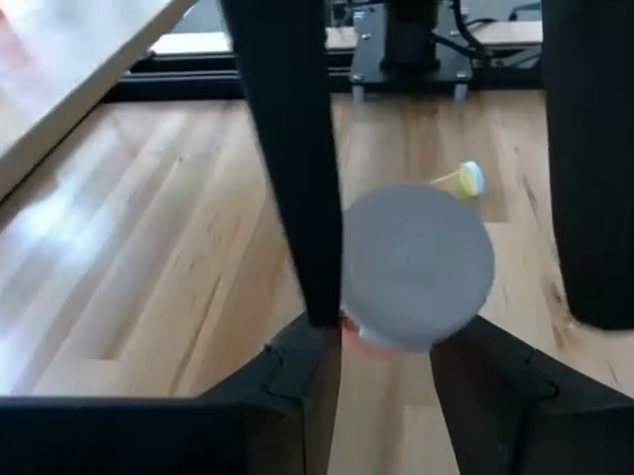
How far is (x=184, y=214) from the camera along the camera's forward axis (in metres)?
0.36

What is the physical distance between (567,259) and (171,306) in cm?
27.2

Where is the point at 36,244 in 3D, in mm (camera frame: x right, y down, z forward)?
(-222, 6, 357)

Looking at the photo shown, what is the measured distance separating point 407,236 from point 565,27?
3.9 cm

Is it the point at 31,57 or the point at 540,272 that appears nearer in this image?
the point at 31,57

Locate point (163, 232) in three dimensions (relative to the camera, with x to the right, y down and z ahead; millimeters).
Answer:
(-120, -4, 347)

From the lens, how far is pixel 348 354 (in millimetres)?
251

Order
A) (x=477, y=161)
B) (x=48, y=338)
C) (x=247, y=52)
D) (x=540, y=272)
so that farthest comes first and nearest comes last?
1. (x=477, y=161)
2. (x=48, y=338)
3. (x=540, y=272)
4. (x=247, y=52)

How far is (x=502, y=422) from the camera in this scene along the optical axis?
0.06m

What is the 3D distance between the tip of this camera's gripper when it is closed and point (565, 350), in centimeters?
17.9

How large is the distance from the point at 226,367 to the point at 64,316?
128mm

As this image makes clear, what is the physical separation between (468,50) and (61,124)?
1.223 ft

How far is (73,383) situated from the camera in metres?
0.26

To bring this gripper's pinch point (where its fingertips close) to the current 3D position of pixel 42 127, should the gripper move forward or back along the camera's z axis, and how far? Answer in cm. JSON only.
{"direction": "forward", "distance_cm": 8.5}

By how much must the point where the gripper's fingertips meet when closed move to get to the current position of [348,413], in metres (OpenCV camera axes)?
(-0.003, 0.074, 0.118)

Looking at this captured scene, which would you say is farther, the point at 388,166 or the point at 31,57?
the point at 388,166

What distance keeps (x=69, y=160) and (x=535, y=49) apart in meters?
0.49

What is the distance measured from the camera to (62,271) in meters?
0.33

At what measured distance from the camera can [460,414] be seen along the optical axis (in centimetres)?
8.1

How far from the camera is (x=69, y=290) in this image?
0.32 metres

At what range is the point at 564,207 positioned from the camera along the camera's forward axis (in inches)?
2.44

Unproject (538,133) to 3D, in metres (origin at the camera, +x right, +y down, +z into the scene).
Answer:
(0.200, -0.094, 0.371)

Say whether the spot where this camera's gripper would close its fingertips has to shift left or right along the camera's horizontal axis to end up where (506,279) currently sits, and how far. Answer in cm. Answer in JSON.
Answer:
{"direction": "right", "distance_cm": 10.5}

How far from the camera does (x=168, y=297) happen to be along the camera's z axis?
11.83 inches

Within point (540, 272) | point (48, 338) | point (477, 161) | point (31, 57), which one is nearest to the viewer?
point (31, 57)

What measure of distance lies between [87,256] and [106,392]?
0.405 feet

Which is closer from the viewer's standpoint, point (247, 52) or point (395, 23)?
point (247, 52)
